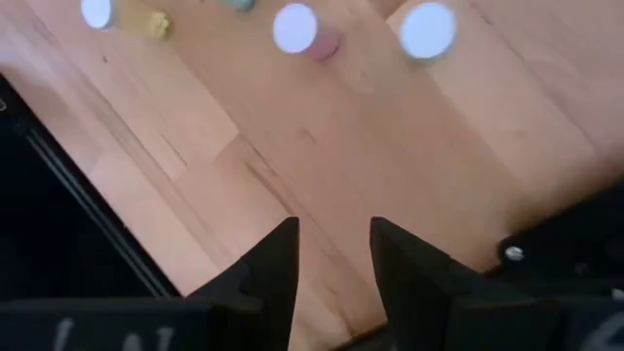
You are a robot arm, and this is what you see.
Depth-wise, which is further back, the surface at [366, 122] or the surface at [57, 147]?
surface at [57, 147]

How far from the camera would you say the surface at [612, 171] is (centimeters)?
18.8

What's the spatial distance between the surface at [612, 171] and the surface at [57, 147] (centimeters)?
47.8

Can you tell me which is farther away, the surface at [588, 242] or the surface at [237, 77]?
surface at [237, 77]

What distance separates the surface at [143, 92] from the camera (centimeters)?
28.3

